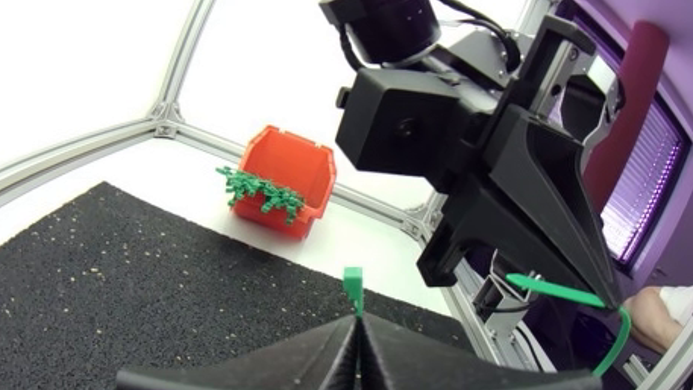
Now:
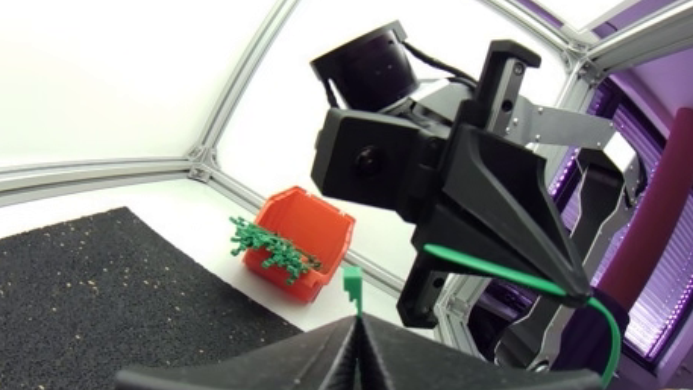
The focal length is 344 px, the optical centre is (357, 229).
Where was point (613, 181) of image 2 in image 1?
[593, 99]
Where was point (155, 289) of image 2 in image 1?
[158, 258]
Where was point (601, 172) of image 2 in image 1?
[580, 90]
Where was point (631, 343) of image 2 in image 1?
[605, 246]
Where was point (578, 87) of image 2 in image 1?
[539, 4]
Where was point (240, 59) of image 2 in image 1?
[191, 8]
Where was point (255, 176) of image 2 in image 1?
[222, 122]
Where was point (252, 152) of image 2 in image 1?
[216, 99]
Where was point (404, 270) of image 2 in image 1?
[384, 193]
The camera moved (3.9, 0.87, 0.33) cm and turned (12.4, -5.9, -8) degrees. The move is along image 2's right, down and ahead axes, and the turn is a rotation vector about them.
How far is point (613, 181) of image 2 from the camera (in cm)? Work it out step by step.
In image 1: (593, 99)
Lens distortion: too large to triangulate
Depth by eye ≈ 33.1 cm
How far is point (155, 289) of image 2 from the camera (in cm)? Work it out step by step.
In image 1: (158, 258)
Lens distortion: too large to triangulate
Depth by eye ≈ 34.2 cm
